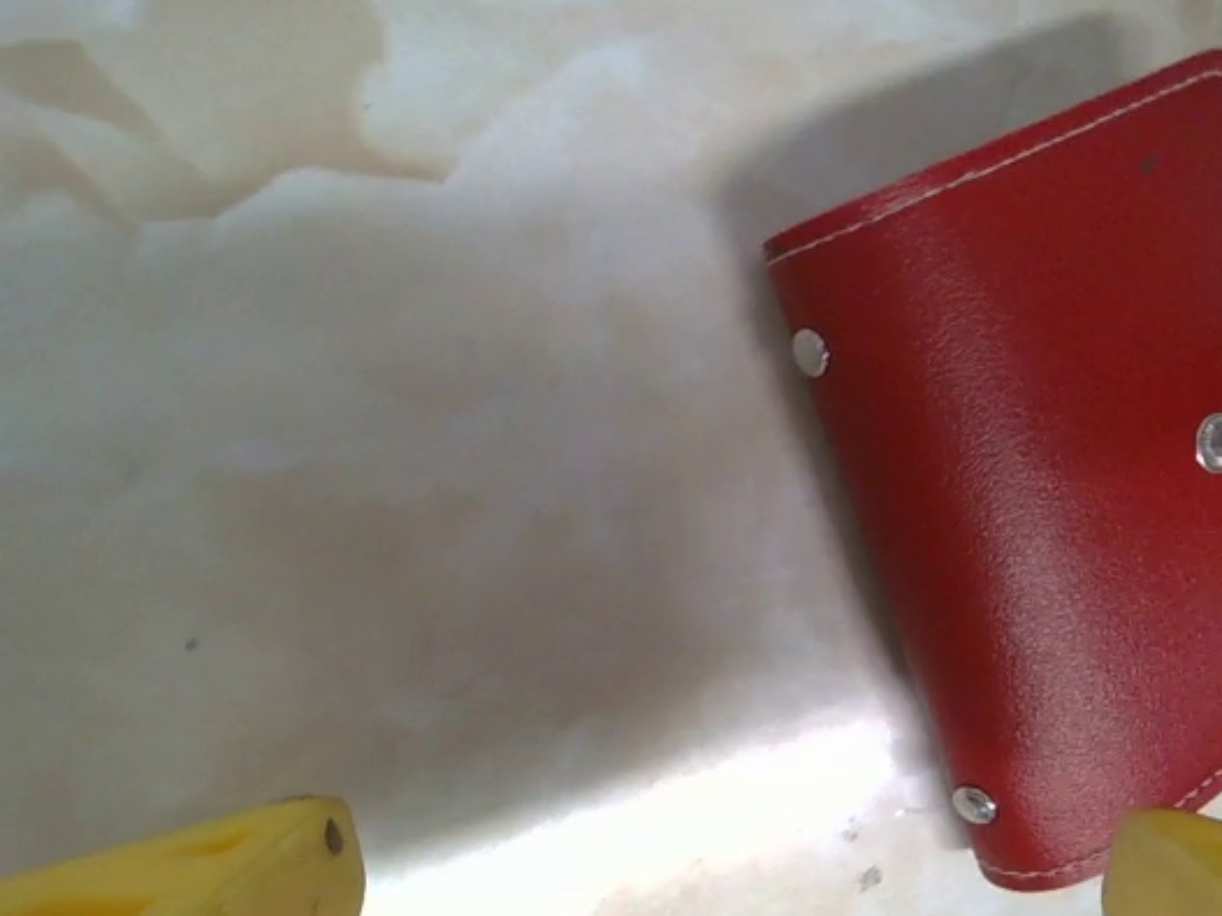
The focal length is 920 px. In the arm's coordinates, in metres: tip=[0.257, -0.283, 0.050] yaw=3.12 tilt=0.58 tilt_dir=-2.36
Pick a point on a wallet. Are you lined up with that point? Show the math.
Wallet: pixel (1090, 416)
Spot straight below the gripper: (624, 749)
Error right in the picture ≈ 0.058 m
Error up in the picture ≈ 0.046 m
Picture right, in the arm's axes = (cos(yaw), sin(yaw)) = (cos(3.12), sin(3.12)) = (-1.000, 0.022)
Picture up, in the arm's axes = (-sin(yaw), cos(yaw)) = (-0.022, -1.000)
Move = error right × picture right + error up × picture up = 0.058 × (-1.000, 0.022) + 0.046 × (-0.022, -1.000) = (-0.059, -0.045) m
Target = tip + move = (0.257, -0.283) + (-0.059, -0.045) = (0.198, -0.328) m
Length of the move = √((-0.059)² + (-0.045)²) = 0.074 m
Lined up (within 0.02 m)? 0.074 ≥ 0.02, so no
